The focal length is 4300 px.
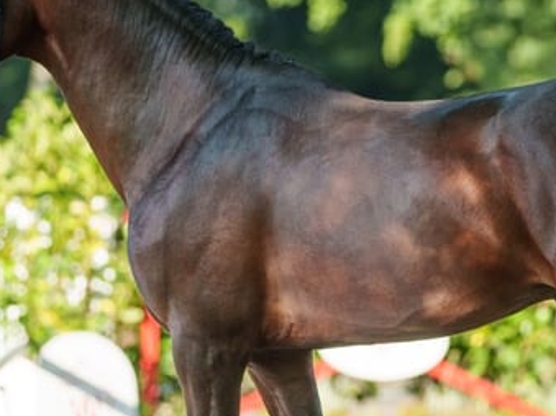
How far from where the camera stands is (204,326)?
14048 mm

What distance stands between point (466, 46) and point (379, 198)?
49172 millimetres

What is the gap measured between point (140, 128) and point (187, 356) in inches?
41.2

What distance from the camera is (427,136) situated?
44.7ft

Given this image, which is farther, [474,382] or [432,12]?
[432,12]

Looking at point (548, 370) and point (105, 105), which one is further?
point (548, 370)

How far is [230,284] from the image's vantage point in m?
14.0

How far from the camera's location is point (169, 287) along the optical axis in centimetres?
1420

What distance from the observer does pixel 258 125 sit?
14313 millimetres

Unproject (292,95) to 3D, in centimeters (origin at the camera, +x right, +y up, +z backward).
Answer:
(5, 38, -1443)

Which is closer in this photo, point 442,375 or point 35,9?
point 35,9

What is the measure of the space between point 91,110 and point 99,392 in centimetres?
1347

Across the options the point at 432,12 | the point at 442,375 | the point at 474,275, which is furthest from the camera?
the point at 432,12

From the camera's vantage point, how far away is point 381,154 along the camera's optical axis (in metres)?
13.7

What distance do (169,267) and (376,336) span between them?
78 cm

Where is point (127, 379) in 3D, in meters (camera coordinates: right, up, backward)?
(-1.00, -1.14, -28.52)

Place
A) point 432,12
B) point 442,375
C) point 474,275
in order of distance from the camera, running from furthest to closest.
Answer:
1. point 432,12
2. point 442,375
3. point 474,275

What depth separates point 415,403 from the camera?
104 feet

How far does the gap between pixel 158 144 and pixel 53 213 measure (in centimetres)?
1609

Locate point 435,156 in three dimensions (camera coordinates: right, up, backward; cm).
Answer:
(50, 16, -1354)

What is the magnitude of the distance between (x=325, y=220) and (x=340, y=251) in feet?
0.42

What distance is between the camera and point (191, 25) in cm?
1486

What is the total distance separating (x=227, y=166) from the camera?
14.2 metres
